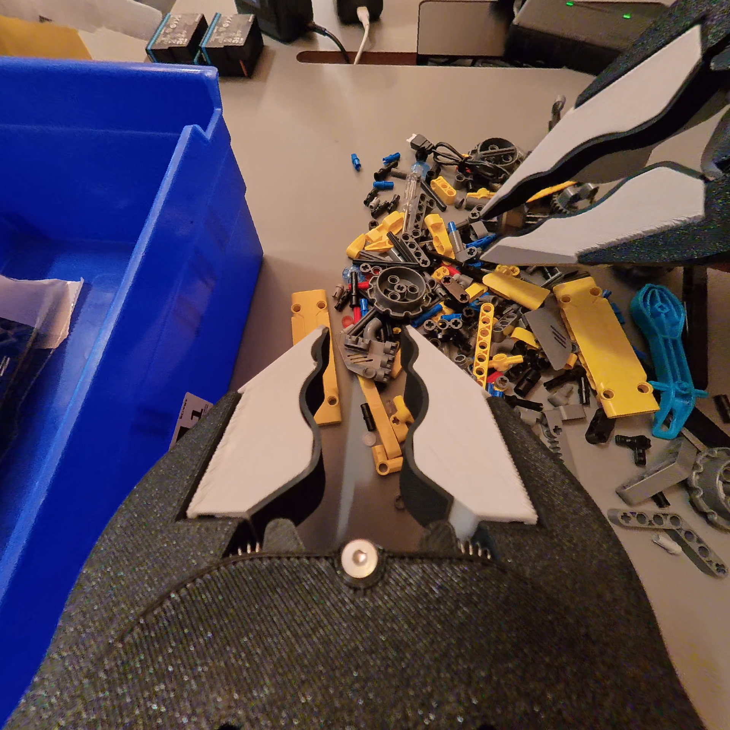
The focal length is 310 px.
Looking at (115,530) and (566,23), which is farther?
(566,23)

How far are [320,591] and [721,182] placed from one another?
6.61 inches

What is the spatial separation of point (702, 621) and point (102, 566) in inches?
9.45

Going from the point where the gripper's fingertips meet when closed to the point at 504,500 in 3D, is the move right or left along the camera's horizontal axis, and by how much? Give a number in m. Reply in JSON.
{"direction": "right", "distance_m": 0.030}

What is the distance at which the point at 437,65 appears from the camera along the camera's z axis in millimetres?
306

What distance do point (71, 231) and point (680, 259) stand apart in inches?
13.74

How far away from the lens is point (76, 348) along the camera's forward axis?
199 millimetres

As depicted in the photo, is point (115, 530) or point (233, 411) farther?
point (233, 411)

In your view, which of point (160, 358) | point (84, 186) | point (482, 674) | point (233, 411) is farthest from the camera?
point (84, 186)

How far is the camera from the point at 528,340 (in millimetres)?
186

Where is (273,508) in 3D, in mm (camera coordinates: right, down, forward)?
(-19, 30, 64)

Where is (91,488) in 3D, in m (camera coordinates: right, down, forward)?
(-0.080, 0.036, 0.090)

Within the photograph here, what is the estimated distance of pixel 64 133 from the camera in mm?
157

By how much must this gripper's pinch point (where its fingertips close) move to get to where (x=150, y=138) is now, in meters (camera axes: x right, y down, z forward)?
(-0.108, -0.100, 0.002)

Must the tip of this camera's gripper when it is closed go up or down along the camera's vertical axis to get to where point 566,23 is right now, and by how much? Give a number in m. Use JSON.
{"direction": "up", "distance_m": 0.293}

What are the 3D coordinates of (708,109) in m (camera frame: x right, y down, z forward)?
(0.136, -0.101, 0.121)

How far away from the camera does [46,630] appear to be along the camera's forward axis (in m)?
0.080

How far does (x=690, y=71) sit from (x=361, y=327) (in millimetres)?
166

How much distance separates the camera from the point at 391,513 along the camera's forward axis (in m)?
0.164

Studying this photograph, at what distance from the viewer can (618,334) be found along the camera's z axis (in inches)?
6.98

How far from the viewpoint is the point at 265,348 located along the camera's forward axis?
198mm

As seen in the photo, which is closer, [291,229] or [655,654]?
[655,654]

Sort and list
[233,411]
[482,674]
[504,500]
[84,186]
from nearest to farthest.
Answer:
[482,674]
[504,500]
[233,411]
[84,186]

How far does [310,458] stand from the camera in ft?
0.243

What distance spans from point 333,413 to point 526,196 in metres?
0.165

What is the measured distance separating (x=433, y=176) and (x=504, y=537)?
251 mm

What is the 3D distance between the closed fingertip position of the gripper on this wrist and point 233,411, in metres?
0.080
